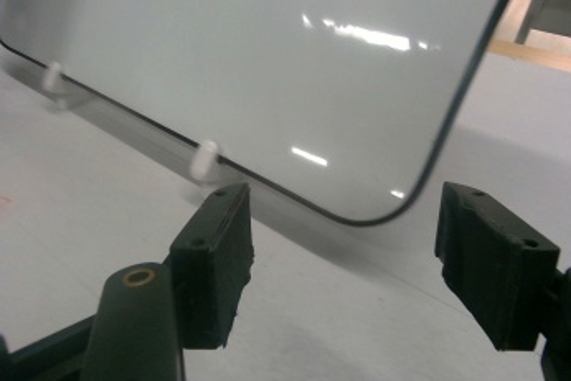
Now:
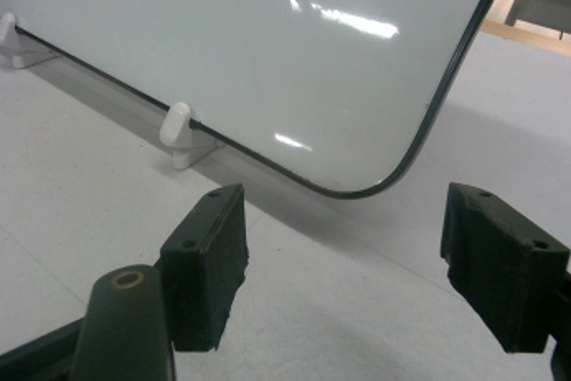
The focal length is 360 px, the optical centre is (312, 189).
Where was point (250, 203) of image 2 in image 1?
[272, 230]
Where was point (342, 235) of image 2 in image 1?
[359, 258]
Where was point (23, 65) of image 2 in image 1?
[67, 107]
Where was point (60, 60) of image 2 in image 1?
[100, 103]
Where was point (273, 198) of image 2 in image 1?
[294, 225]
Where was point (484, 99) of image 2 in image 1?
[493, 122]
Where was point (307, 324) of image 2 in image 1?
[329, 343]
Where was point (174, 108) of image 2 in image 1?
[202, 145]
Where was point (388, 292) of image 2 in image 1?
[403, 313]
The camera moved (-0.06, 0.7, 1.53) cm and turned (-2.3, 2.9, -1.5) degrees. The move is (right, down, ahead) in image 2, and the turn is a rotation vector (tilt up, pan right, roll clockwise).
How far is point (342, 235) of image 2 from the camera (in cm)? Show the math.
In image 1: (359, 258)
Lens distortion: small
With the camera's turn undone = (359, 258) rotated by (2.3, -2.9, 1.5) degrees = (339, 244)
Shift in y = 244 - 235 = 9 px, too small to triangulate
Depth ≈ 17.4 cm
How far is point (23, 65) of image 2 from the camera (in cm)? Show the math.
In image 1: (67, 107)
Lens distortion: small
With the camera's turn undone = (67, 107) rotated by (2.3, -2.9, 1.5) degrees = (39, 81)
Shift in x = 39 - 23 = 16 px
Pixels from centre = 39 - 312 = -273 px
Depth = (focal length × move right - pixels from centre × move ahead) / shift = (360 × (-0.06) - (-273) × 1.53) / 16 = (-21.6 - (-417.69)) / 16 = 396.09 / 16 = 24.8 cm
